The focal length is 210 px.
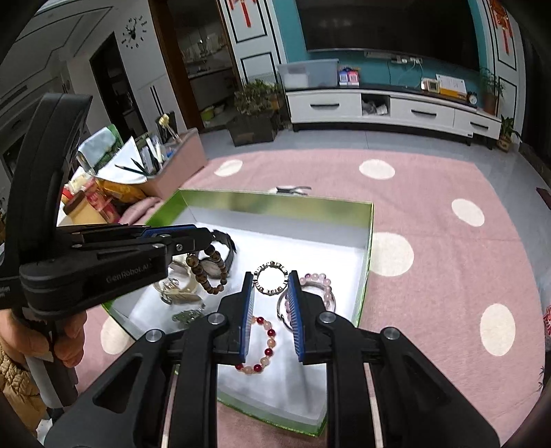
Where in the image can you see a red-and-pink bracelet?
(267, 340)

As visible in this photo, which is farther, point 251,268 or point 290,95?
point 290,95

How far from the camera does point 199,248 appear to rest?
0.16 metres

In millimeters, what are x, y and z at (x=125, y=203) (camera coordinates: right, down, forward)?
(-375, -53, 444)

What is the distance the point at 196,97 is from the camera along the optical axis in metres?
2.52

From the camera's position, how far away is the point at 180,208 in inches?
12.22

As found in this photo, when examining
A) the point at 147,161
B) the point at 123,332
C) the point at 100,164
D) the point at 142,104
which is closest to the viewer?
the point at 123,332

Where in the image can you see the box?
(261, 200)

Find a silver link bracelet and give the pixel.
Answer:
[271,264]

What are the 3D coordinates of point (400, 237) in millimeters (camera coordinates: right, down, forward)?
(168, 18, 243)

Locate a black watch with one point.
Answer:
(224,255)

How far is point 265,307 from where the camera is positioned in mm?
217

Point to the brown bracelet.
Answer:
[202,276]

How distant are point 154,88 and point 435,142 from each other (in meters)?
3.13

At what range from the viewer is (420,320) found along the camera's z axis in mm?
162

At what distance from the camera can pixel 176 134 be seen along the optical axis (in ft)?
1.42

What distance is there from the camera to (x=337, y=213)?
8.74 inches

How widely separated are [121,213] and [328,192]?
20.06 inches

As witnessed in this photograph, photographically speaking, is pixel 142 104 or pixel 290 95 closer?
pixel 290 95

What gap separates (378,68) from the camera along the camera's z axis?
130.8cm

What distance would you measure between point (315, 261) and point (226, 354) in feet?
0.64

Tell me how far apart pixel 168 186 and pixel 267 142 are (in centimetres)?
139.7
